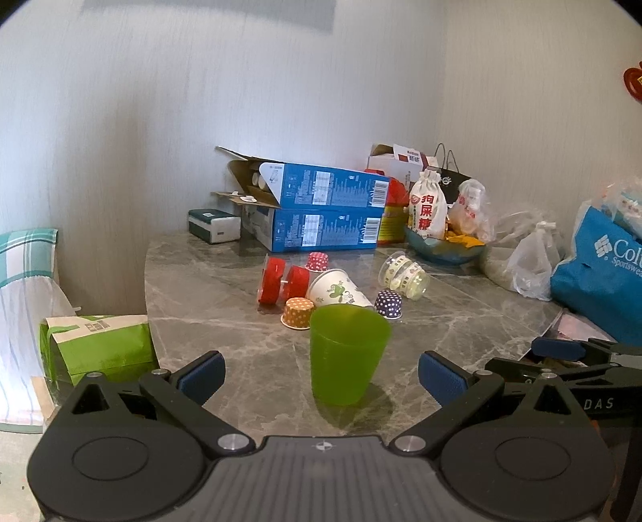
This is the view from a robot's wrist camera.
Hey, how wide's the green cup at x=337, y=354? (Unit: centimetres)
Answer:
The width of the green cup at x=337, y=354 is 6.3 cm.
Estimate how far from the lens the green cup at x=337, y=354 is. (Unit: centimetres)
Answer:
Looking through the camera, the green cup at x=337, y=354 is about 24.1 cm away.
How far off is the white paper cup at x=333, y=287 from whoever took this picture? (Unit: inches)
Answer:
The white paper cup at x=333, y=287 is at a depth of 15.5 in.
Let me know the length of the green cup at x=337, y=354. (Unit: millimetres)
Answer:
End to end, the green cup at x=337, y=354 spans about 97 mm.
